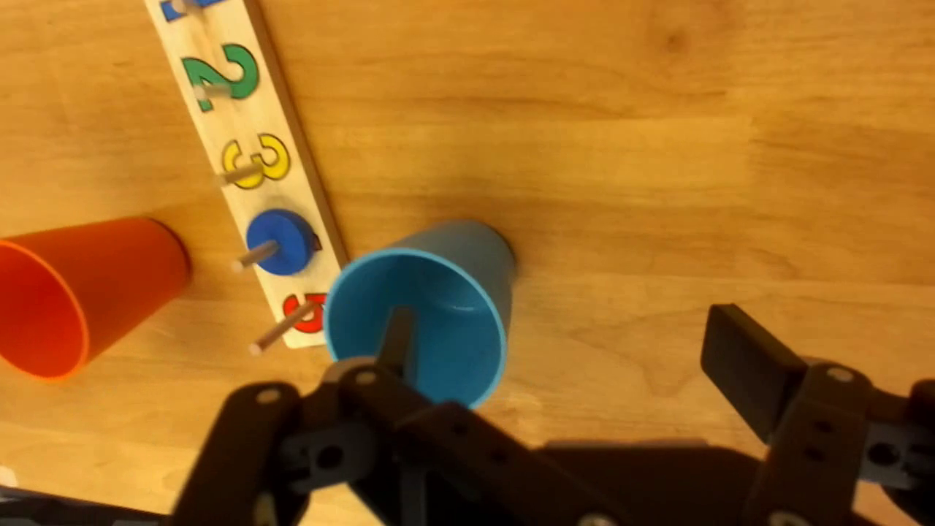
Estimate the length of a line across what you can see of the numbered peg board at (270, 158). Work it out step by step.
True size ≈ 4.8 cm
Edges: (217, 178), (307, 146)
Size in the image = √((307 - 217)² + (178 - 146)²) = 96 px
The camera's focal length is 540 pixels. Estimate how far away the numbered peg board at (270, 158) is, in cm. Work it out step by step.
Distance from the camera = focal length × true size / size in the image = 540 × 4.8 / 96 = 27.0 cm
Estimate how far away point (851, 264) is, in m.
0.24
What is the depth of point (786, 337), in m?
0.26
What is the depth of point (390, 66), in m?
0.26
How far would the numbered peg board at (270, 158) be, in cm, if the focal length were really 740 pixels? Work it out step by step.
Distance from the camera = focal length × true size / size in the image = 740 × 4.8 / 96 = 37.0 cm
